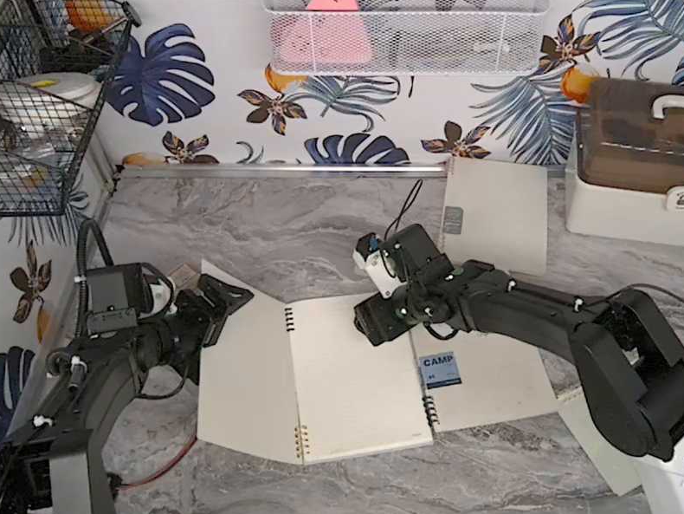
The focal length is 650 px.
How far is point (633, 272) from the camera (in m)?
1.103
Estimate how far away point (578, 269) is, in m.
1.103
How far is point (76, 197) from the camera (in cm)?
118.4
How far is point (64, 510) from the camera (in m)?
0.444
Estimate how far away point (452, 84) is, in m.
1.129
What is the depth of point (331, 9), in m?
0.921
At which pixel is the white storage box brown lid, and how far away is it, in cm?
(683, 163), 98.2 cm
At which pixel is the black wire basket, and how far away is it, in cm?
(6, 120), 83.7 cm
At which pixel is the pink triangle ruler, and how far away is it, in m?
(332, 32), 0.887 m
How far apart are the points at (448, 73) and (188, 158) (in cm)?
59.0
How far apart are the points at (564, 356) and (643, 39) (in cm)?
65.7
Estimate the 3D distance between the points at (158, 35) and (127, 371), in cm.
63.3
